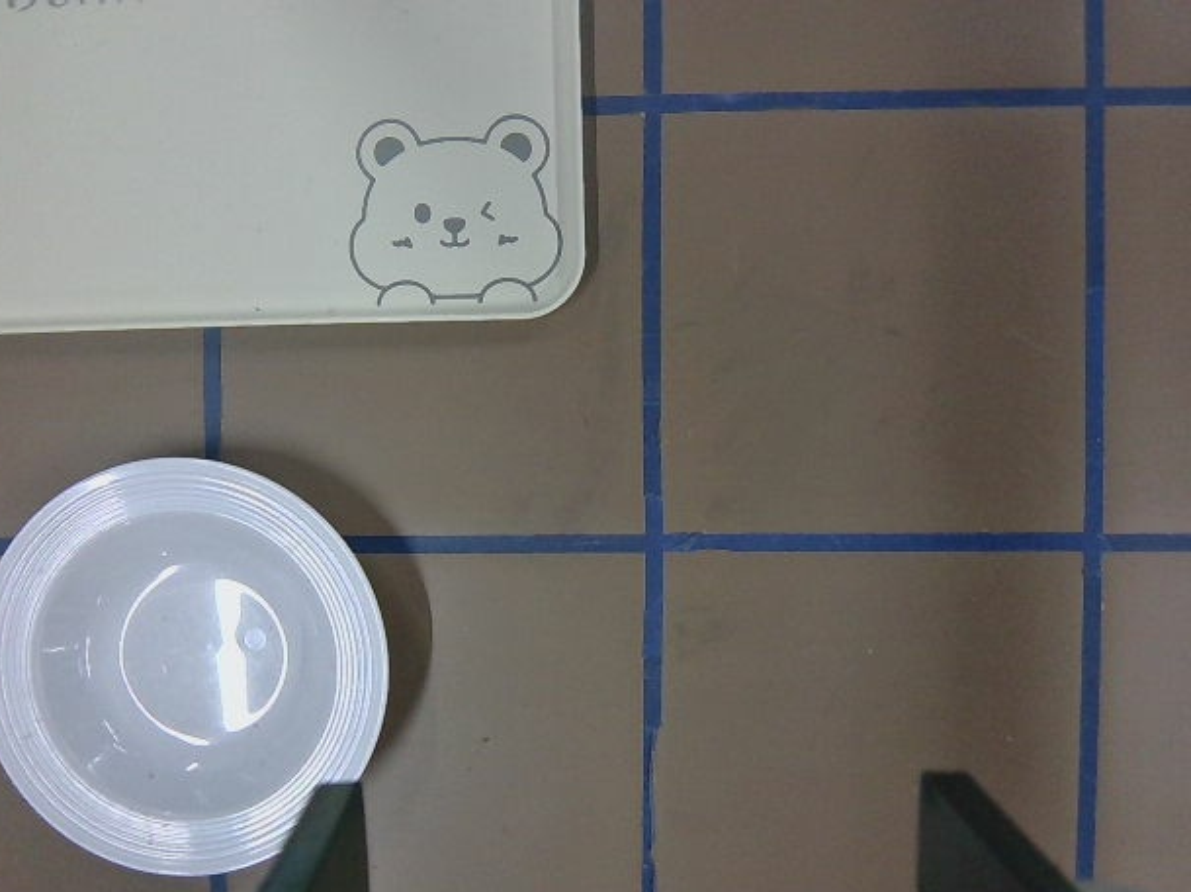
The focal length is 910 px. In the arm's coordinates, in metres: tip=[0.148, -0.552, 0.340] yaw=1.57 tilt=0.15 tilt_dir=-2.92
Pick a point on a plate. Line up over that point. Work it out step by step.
Plate: pixel (18, 646)
Going straight down, the gripper lands at: (615, 595)
Offset right in the picture ≈ -0.318 m
Offset up in the picture ≈ -0.020 m
Picture right, in the arm's axes = (cos(yaw), sin(yaw)) = (cos(1.57), sin(1.57)) = (0.001, 1.000)
Picture up, in the arm's axes = (-sin(yaw), cos(yaw)) = (-1.000, 0.001)
Move = offset right * picture right + offset up * picture up = -0.318 * (0.001, 1.000) + (-0.020) * (-1.000, 0.001) = (0.020, -0.318) m
Goal = tip + move = (0.148, -0.552) + (0.020, -0.318) = (0.168, -0.870) m
Distance to move = sqrt(0.020^2 + (-0.318)^2) = 0.319 m
Already lined up (within 0.02 m)? 0.319 >= 0.02, so no
